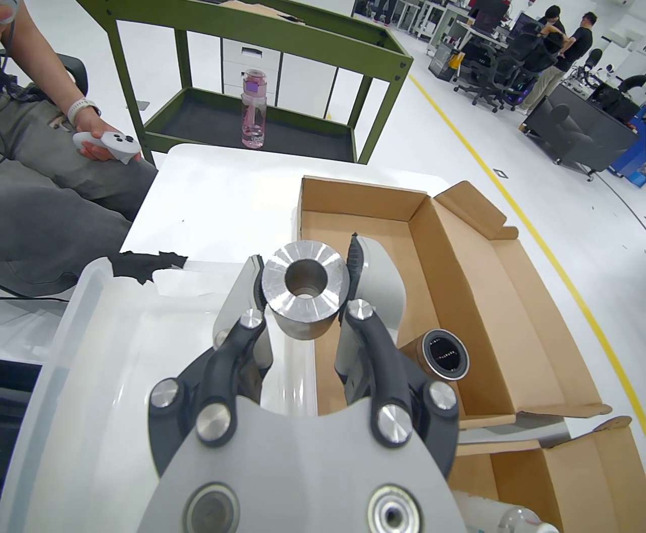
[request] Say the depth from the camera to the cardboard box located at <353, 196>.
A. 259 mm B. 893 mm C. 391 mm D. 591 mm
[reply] C.
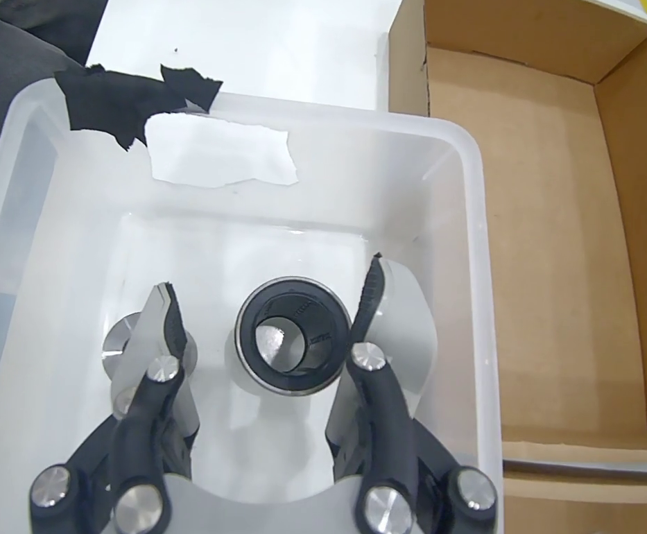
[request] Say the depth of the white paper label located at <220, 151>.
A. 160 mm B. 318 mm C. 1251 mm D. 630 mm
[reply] A.
